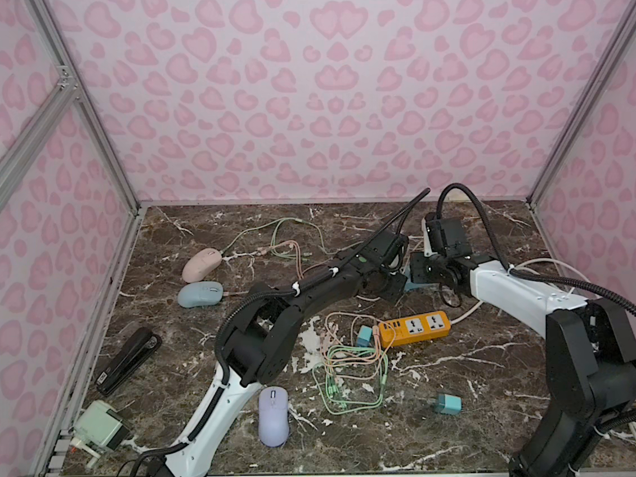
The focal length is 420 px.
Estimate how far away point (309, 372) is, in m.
0.913
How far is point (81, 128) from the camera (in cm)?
103.2
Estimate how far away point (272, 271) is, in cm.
109.2
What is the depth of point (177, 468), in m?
0.647
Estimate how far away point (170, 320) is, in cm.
99.7
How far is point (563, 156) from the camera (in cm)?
112.0
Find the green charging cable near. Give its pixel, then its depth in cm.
(319, 377), 90.2 cm
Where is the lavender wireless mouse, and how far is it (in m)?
(273, 400), 0.843 m
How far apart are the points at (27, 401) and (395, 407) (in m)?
0.738
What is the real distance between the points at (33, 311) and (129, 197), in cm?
46.1
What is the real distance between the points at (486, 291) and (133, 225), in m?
0.990
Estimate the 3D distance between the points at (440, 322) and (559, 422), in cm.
40.3
